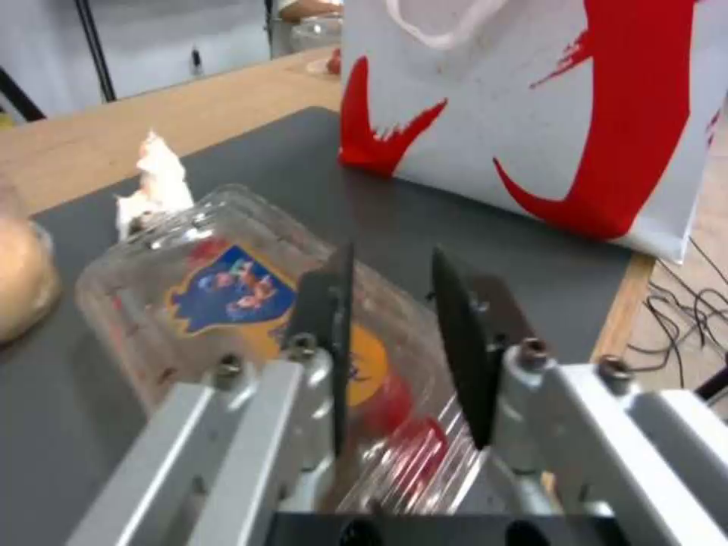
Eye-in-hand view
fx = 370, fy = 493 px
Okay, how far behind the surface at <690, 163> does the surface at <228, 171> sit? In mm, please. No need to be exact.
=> The surface at <228, 171> is farther by 155 mm.
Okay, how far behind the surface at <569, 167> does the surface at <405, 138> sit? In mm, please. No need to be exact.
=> The surface at <405, 138> is farther by 64 mm.
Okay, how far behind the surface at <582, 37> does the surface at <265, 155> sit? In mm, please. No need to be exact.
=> The surface at <265, 155> is farther by 197 mm.
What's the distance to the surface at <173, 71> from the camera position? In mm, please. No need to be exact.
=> 2658 mm, roughly.
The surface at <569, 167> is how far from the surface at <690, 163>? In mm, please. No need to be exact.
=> Straight line: 64 mm.
